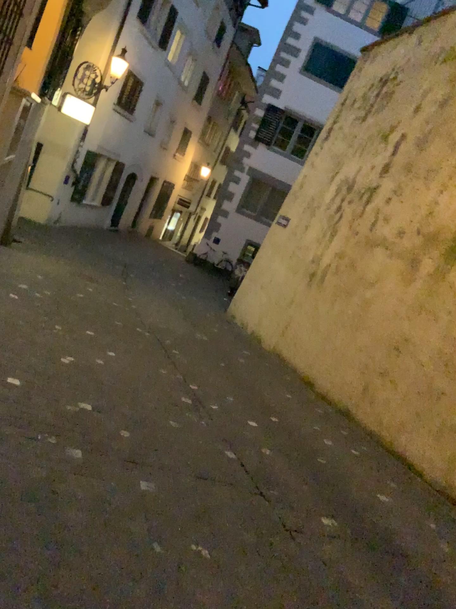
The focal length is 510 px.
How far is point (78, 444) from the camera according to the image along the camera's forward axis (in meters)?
2.94

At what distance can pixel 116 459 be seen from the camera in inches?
118

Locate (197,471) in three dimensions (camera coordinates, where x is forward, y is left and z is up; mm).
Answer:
(3363, 201, -1148)

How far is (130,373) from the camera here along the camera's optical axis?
4895 mm

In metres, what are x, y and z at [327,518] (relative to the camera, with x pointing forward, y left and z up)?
(3.42, -0.68, -1.49)

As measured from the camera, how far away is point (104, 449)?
119 inches

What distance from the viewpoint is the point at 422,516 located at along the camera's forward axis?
4.17 meters

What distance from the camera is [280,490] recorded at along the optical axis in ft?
11.8

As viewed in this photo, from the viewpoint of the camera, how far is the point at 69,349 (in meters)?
4.67

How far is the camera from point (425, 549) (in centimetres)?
349

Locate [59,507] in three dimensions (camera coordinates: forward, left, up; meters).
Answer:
(2.26, 0.75, -0.93)

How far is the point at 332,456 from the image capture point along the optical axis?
4.84 m

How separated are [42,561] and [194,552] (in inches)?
30.2

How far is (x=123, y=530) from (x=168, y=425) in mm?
1651
